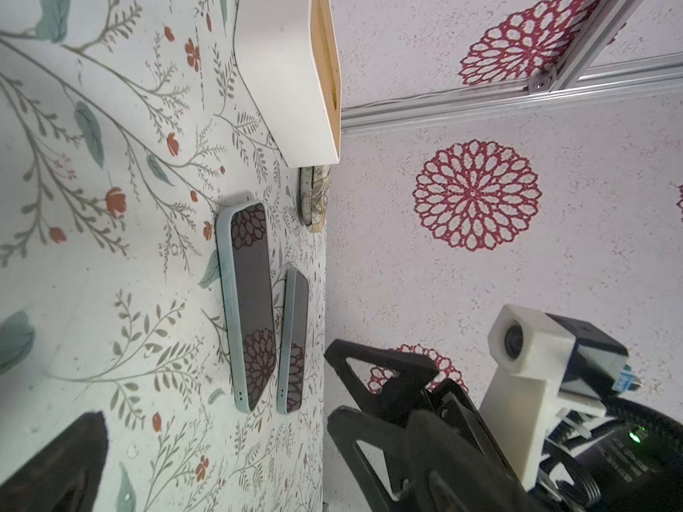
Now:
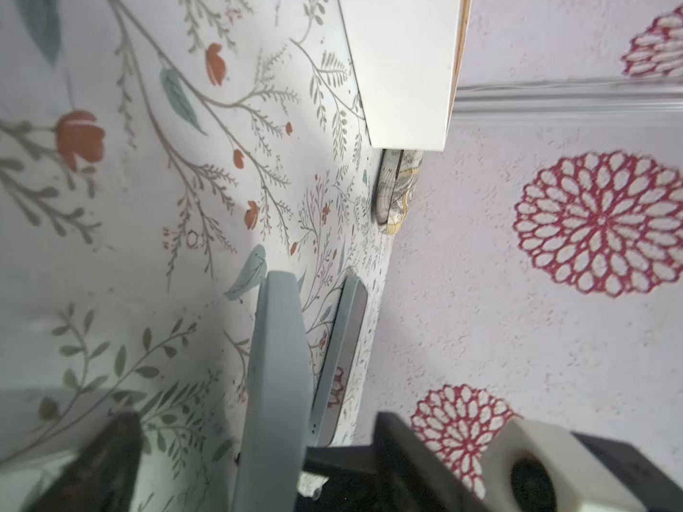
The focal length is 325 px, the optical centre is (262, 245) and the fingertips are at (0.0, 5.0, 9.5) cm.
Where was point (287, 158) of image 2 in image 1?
[224, 189]
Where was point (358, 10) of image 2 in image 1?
[255, 80]
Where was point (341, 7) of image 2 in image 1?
[244, 82]
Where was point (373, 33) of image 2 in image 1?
[269, 91]
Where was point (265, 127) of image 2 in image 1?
[207, 173]
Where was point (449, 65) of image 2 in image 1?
[323, 109]
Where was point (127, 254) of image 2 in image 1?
[142, 260]
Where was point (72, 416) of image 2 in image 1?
[128, 354]
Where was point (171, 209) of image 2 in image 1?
[161, 232]
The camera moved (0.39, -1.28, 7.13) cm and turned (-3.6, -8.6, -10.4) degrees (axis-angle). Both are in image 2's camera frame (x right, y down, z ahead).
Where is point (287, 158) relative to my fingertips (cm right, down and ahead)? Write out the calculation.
Match in image 1: (224, 189)
Lens distortion: small
With the camera's turn undone = (224, 189) rotated by (3.6, 8.6, 10.4) degrees = (285, 166)
Disparity in y = 166 − 158 = 8 px, too small to triangulate
Estimated depth ≈ 15.8 cm
Right of the camera ≈ 1.2 cm
Down from the camera ≈ -4.0 cm
Offset = (right, down, depth) − fingertips = (1.2, -4.0, 15.8) − (0.0, 5.0, 9.5) = (1.2, -9.0, 6.3) cm
Between the fingers? no
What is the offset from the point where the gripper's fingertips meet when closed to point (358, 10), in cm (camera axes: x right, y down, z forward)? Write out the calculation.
Match in image 1: (255, 80)
Lens distortion: small
With the camera's turn undone = (255, 80) rotated by (3.6, 8.6, 10.4) degrees = (338, 57)
Disparity in y = 57 − 10 = 47 px
Pixels from centre = 57 − 245 = -188 px
Depth = (focal length × move down − pixels from centre × move ahead) ÷ disparity = (325 × (-1.28) − (-188) × 7.13) ÷ 47 = (-416 − (-1340.44)) ÷ 47 = 924.44 ÷ 47 = 19.7 cm
Right of the camera ≈ 5.9 cm
Down from the camera ≈ -13.4 cm
Offset = (right, down, depth) − fingertips = (5.9, -13.4, 19.7) − (0.0, 5.0, 9.5) = (5.9, -18.4, 10.2) cm
Between the fingers? no
